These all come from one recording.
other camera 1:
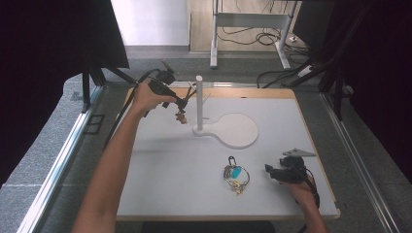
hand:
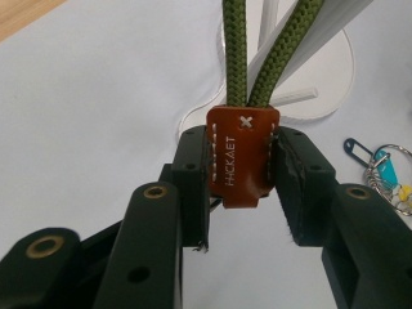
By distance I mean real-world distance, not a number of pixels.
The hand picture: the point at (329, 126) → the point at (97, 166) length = 0.247 m
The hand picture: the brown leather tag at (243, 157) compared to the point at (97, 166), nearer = the brown leather tag at (243, 157)
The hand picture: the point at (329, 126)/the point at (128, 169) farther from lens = the point at (329, 126)
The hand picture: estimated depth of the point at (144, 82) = 0.270 m
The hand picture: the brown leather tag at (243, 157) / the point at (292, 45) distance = 0.041 m
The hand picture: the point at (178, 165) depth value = 0.081 m
